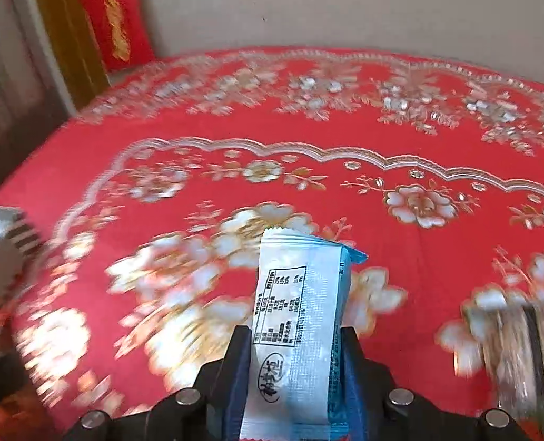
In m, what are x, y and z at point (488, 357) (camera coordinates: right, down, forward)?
(0.102, 0.063, 0.117)

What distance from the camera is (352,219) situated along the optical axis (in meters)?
0.20

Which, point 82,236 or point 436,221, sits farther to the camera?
point 82,236

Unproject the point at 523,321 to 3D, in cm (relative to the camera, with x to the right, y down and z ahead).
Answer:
(11.7, 4.5, 11.2)

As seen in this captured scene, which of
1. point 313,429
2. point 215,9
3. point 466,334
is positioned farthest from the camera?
point 215,9

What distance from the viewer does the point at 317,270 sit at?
0.385ft

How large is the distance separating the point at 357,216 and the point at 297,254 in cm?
8.9

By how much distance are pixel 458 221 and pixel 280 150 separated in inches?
5.88

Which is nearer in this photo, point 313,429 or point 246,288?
point 313,429

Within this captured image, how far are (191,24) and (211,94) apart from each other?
0.861 feet

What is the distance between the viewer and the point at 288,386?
0.09m

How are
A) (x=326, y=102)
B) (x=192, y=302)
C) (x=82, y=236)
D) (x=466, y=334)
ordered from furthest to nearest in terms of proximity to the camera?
(x=326, y=102), (x=82, y=236), (x=192, y=302), (x=466, y=334)

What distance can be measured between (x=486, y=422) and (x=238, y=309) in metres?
0.13

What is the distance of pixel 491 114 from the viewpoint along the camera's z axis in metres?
0.28

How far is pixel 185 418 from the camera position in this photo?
66mm

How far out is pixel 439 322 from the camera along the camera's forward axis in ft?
0.47

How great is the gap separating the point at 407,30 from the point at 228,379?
521mm

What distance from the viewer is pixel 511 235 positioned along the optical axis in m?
0.17

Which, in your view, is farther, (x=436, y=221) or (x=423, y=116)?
(x=423, y=116)

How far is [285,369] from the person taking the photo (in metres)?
0.10

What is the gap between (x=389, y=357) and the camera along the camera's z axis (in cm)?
13.7

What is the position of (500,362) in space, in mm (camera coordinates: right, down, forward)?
(99, 60, 105)

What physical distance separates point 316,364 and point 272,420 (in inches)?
1.04
